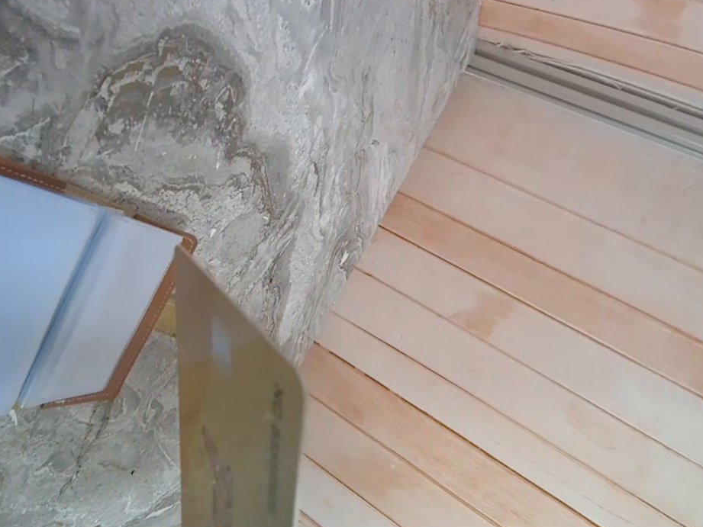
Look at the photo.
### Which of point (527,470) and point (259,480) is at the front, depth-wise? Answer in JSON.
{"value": "point (259,480)"}

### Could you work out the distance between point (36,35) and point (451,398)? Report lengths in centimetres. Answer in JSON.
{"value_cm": 66.0}

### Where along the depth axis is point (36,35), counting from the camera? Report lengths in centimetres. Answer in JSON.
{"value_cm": 15.8}

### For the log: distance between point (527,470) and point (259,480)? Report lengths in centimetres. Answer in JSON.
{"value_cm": 68.2}

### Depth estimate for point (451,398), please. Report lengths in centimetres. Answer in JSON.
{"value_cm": 72.6}

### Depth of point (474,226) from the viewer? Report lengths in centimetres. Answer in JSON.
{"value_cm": 76.0}

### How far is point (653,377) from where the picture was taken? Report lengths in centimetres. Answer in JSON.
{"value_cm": 69.7}

